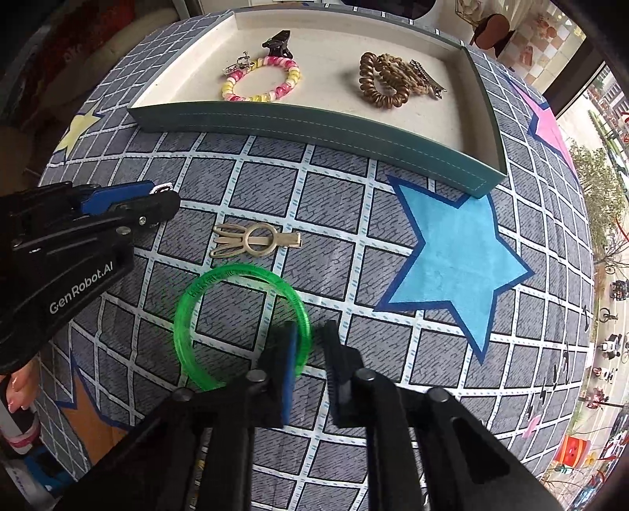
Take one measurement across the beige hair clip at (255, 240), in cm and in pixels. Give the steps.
True size: about 2.0 cm
Edges: (254, 222), (256, 257)
Apparent size = sqrt((256 - 254)^2 + (257 - 222)^2) = 35 px
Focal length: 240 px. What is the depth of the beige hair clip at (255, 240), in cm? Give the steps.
Distance = focal length * true size / apparent size = 240 * 2.0 / 35 = 13.7 cm
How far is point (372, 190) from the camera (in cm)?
14.3
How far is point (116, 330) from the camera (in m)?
0.13
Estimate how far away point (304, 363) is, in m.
0.12
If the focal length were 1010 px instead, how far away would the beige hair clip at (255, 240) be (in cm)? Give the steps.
Distance = focal length * true size / apparent size = 1010 * 2.0 / 35 = 57.7 cm
